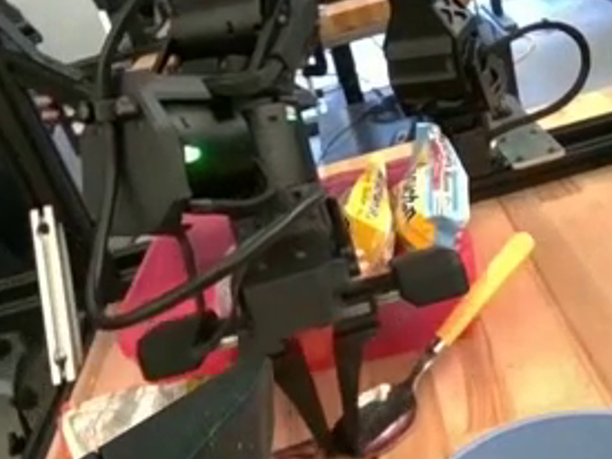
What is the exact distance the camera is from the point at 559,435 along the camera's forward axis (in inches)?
11.95

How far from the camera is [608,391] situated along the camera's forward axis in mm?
402

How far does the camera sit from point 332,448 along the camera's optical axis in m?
0.421

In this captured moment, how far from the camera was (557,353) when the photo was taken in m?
0.445

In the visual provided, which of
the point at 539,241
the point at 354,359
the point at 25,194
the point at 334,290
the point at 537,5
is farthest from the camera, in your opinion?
the point at 537,5

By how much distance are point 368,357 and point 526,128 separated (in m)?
0.317

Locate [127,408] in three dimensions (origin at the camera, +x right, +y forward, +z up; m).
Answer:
(-0.103, 0.435, -0.105)

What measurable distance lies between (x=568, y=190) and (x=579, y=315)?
0.185 m

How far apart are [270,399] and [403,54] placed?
0.526 meters

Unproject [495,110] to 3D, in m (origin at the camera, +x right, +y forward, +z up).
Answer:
(0.171, 0.647, 0.107)

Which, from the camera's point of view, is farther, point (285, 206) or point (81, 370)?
point (81, 370)

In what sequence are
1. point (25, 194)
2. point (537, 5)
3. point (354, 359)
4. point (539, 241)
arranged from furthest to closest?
point (537, 5)
point (25, 194)
point (539, 241)
point (354, 359)

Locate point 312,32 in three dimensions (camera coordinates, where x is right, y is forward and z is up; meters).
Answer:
(0.005, 0.406, 0.107)

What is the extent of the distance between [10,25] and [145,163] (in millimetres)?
325

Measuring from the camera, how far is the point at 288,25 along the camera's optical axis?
384mm

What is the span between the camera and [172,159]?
33.3 centimetres

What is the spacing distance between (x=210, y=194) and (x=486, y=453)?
17.6 centimetres

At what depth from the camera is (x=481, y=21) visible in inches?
24.53

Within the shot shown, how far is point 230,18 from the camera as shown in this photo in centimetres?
38.7

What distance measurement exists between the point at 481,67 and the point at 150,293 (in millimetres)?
322

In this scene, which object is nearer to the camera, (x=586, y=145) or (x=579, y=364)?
(x=579, y=364)

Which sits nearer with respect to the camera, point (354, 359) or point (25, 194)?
point (354, 359)

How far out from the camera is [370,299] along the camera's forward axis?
40.4 cm
